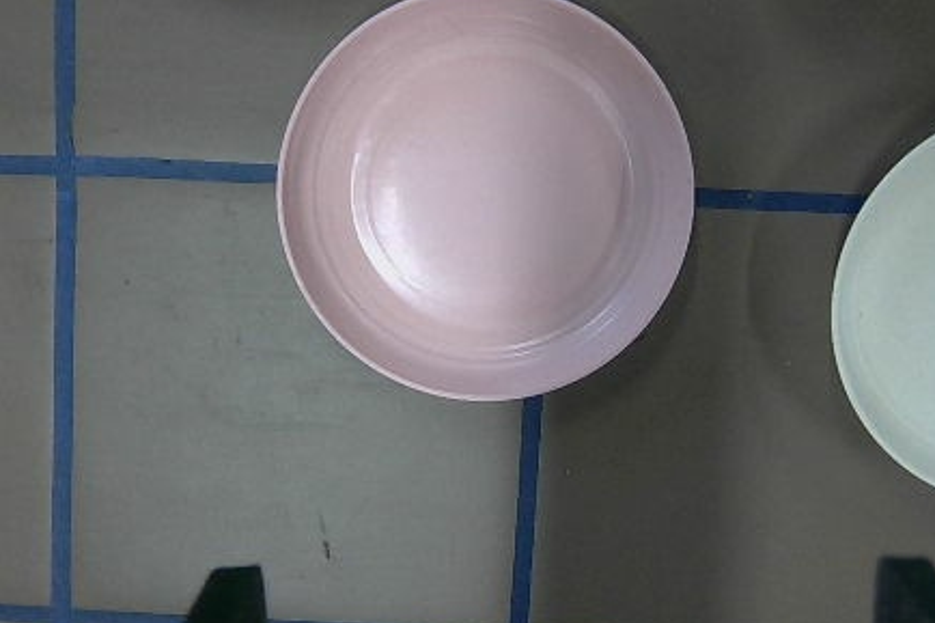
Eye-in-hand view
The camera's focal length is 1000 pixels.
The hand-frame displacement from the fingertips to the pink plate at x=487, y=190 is 0.01 m to the left, 0.04 m up and 0.34 m forward.
